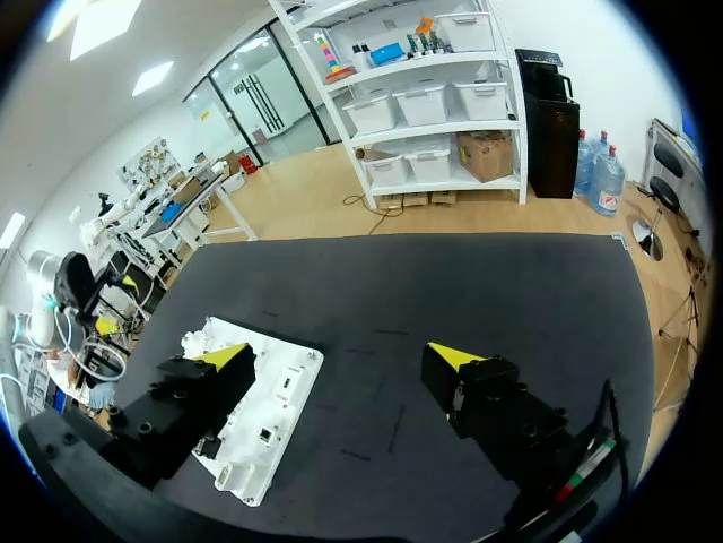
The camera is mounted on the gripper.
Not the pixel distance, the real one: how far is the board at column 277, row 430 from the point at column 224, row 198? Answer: approx. 1.89 metres
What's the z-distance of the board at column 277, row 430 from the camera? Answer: approx. 0.24 metres
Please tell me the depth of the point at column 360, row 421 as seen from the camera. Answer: approx. 0.23 metres
